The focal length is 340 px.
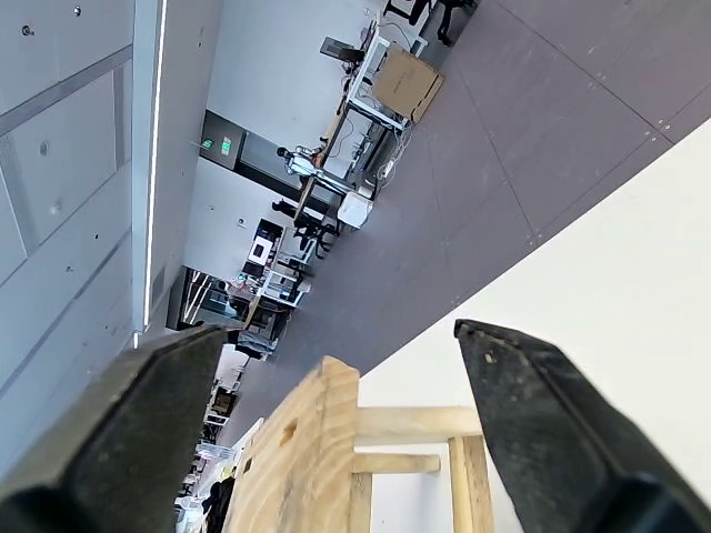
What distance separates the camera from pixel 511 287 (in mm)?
388

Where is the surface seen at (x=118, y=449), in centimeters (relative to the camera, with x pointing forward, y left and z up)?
(5.4, 3.7, -2.4)

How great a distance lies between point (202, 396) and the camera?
83 millimetres

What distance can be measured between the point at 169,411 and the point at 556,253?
15.23 inches

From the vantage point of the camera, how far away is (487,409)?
0.278 ft

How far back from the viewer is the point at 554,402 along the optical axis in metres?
0.061

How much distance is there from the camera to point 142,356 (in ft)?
0.223

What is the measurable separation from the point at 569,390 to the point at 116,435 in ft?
0.254

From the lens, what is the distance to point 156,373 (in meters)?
0.066

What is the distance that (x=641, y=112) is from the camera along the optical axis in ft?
3.662

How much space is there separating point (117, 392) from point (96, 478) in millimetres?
15

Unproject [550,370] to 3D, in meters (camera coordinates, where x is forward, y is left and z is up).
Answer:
(0.064, -0.038, -0.014)

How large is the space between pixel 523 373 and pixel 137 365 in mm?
77

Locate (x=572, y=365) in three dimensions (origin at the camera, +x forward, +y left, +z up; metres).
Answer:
(0.066, -0.044, -0.013)

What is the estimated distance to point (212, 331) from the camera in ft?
0.298

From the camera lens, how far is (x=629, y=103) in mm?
1163

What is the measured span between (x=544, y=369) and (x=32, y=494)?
8.4 centimetres
